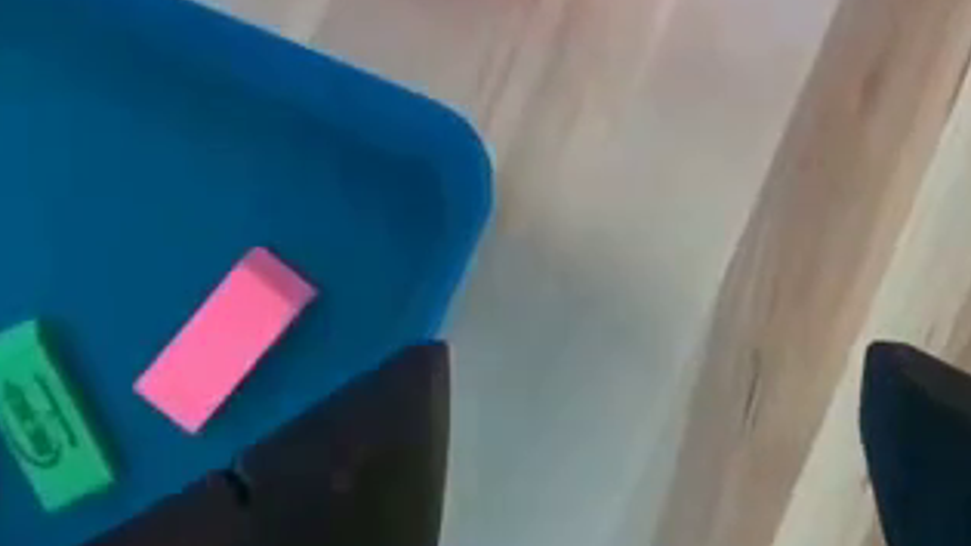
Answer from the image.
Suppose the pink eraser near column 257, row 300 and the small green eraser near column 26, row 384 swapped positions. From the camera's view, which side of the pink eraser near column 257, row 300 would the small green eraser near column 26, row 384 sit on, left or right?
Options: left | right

right

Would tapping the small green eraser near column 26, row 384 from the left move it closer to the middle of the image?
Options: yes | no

yes

